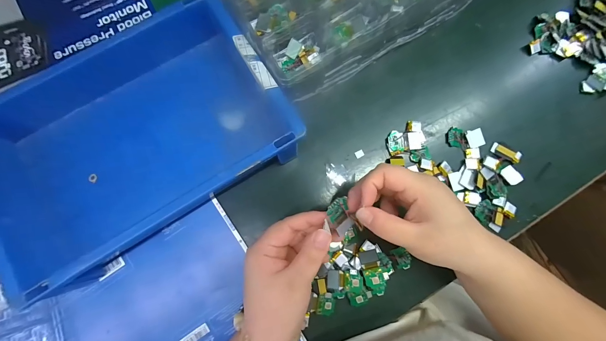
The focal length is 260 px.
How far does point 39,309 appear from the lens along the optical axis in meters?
0.28

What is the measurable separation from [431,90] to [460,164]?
10.5 centimetres

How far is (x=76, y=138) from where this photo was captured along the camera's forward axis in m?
0.32

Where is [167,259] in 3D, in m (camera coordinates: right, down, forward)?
(-0.155, 0.101, 0.295)

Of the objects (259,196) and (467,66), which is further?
(467,66)

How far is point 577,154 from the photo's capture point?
0.34 meters

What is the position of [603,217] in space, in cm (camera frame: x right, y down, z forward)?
(45.7, 7.2, 39.4)

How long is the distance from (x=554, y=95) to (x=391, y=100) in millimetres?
222

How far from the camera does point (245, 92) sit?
0.31m

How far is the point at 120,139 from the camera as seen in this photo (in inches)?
12.81

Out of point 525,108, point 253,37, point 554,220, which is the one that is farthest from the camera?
point 554,220

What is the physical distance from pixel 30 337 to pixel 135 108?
272 millimetres

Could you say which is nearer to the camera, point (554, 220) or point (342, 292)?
point (342, 292)

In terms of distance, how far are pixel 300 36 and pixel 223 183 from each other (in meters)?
0.19

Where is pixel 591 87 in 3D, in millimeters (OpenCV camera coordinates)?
(381, -110, 343)

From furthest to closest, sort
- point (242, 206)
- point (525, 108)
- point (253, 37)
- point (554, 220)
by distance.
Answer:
point (554, 220) → point (525, 108) → point (242, 206) → point (253, 37)

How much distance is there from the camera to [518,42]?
1.177 ft

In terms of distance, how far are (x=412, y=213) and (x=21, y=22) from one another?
0.57m

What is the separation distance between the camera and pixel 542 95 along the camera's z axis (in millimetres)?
347

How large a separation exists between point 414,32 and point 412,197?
228mm

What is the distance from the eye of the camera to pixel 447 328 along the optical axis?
0.26 meters

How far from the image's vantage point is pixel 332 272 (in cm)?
29.3

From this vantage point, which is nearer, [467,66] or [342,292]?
[342,292]
